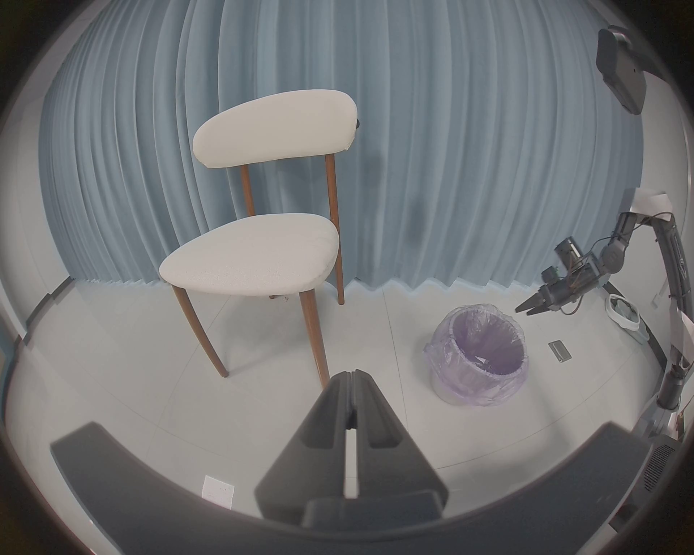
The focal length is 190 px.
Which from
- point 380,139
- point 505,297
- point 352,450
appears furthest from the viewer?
point 505,297

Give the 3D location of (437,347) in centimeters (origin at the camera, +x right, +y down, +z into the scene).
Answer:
(24.0, 18.3, 44.9)

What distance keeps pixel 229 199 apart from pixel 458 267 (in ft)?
3.665

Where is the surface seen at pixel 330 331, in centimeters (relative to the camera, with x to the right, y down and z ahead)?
(-6.2, 21.2, 73.1)

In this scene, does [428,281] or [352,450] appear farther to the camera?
[428,281]

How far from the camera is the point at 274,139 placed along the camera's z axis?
16.39 inches

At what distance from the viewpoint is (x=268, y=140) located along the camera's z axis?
41.7 cm

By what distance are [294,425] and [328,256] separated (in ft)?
1.602

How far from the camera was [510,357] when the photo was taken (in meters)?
0.380

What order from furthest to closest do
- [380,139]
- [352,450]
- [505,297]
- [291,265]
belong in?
1. [505,297]
2. [380,139]
3. [352,450]
4. [291,265]

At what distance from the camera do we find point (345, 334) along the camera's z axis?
28.30 inches

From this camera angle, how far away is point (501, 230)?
2.379 feet

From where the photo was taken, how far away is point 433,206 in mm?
662

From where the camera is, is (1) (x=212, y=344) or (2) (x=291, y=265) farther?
(1) (x=212, y=344)

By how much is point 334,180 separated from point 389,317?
22.85 inches

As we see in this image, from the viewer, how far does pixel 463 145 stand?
0.592 m

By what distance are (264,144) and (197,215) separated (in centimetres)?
50.1

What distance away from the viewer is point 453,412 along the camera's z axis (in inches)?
17.69

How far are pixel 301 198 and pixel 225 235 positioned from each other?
1.261ft

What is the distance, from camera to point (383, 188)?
2.103ft

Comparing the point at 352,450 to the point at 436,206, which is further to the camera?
the point at 436,206

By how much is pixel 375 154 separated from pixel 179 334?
3.644 feet

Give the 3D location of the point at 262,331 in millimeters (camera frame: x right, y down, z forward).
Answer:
(-347, 220, 721)
